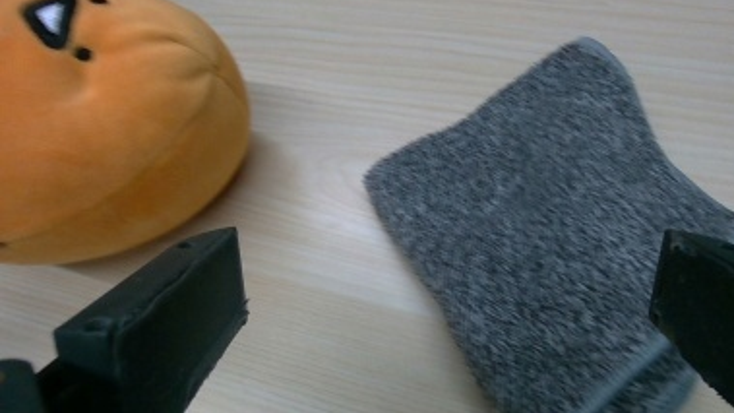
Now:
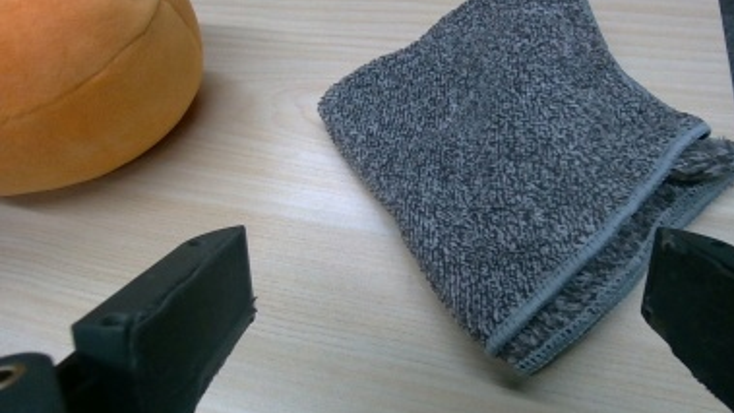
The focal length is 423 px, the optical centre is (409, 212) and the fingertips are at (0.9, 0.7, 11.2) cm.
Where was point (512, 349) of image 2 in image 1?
out of view
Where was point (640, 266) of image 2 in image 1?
[692, 380]
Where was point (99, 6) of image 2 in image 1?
[162, 93]
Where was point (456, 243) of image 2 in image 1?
[503, 341]
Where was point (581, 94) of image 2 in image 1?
[632, 192]
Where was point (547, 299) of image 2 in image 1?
[596, 410]
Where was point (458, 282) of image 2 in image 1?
[504, 383]
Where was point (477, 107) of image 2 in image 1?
[524, 194]
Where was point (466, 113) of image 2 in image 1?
[512, 198]
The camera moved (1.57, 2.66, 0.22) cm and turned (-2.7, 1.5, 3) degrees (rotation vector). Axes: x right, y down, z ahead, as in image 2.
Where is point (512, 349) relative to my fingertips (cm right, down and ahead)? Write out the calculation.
Match in image 1: out of view, so can't triangulate
Estimated depth ≈ 13.9 cm
Right of the camera = (x - centre x) · depth / focal length = (512 - 409) · 13.9 / 423 = 3.4 cm
Down from the camera = (y - centre y) · depth / focal length = (349 - 212) · 13.9 / 423 = 4.5 cm
From the fingertips = (right, down, depth) - fingertips = (3.4, 4.5, 13.9) - (0.9, 0.7, 11.2) = (2.5, 3.8, 2.7) cm
Between the fingers? no
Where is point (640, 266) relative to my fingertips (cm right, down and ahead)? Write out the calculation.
Match in image 1: (692, 380)
Lens distortion: small
Corrected for the turn = (692, 380) rotated by (2.7, -1.5, -3) degrees = (679, 341)
Shift in y = 341 - 266 = 75 px
Pixels from centre = 341 - 212 = 129 px
Depth = (focal length · move down - pixels from centre · move ahead) / shift = (423 · 2.66 - 129 · 0.22) / 75 = (1125.18 - 28.38) / 75 = 1096.8 / 75 = 14.6 cm
Right of the camera = (x - centre x) · depth / focal length = (640 - 409) · 14.6 / 423 = 8.0 cm
Down from the camera = (y - centre y) · depth / focal length = (266 - 212) · 14.6 / 423 = 1.9 cm
From the fingertips = (right, down, depth) - fingertips = (8.0, 1.9, 14.6) - (0.9, 0.7, 11.2) = (7.1, 1.2, 3.4) cm
Between the fingers? no
